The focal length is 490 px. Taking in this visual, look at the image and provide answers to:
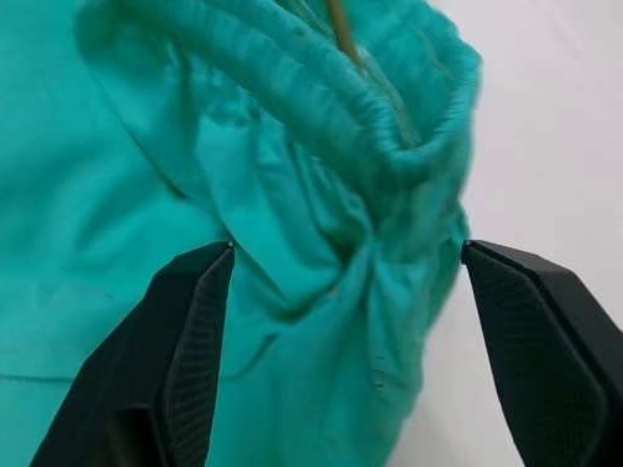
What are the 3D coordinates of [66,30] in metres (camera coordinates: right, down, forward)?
(-0.089, -0.074, 0.172)

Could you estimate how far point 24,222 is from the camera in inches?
5.98

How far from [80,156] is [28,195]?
2.0 centimetres

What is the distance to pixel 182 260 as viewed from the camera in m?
0.086

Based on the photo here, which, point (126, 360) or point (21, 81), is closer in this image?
point (126, 360)

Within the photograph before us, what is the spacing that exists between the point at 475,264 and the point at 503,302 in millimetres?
15

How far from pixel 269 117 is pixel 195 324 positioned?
8.8 cm

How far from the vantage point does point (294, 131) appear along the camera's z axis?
0.136 meters

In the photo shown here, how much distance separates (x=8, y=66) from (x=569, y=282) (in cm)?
18.2

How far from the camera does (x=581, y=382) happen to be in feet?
0.212

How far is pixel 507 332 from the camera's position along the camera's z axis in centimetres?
8.6

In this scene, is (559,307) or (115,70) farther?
(115,70)

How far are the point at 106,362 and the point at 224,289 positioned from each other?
3.2 cm

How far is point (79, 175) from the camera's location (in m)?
0.159

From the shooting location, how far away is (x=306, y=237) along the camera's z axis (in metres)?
0.146

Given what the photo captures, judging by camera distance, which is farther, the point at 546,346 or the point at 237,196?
the point at 237,196

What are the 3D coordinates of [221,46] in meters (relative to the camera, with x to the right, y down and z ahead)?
(-0.026, -0.054, 0.138)

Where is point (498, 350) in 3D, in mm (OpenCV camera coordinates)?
(34, 21, 90)

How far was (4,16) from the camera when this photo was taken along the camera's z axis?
0.169 meters

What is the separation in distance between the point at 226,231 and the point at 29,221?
0.207 ft

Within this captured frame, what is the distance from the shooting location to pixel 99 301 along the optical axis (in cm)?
14.7
